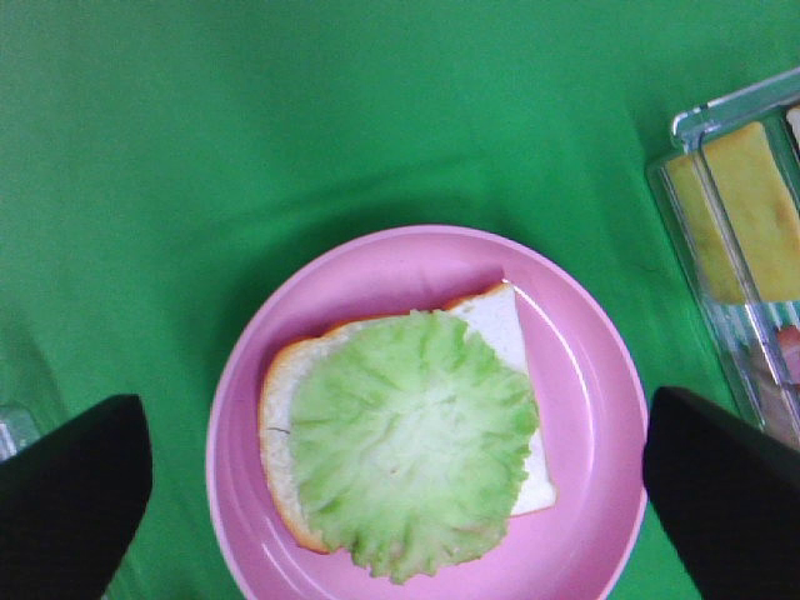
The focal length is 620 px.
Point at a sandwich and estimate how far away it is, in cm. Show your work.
Pixel: (401, 431)
Edges: (266, 479), (537, 411)
Size in pixels = √((537 - 266)² + (479 - 411)²) = 279 px
Physical size ≈ 13.1 cm
Depth = focal length · physical size / size in pixels = 620 · 13.1 / 279 = 29.1 cm
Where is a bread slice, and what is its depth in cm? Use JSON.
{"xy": [490, 313], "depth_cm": 30.1}
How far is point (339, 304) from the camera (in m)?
0.295
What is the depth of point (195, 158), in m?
0.297
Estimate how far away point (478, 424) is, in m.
0.292
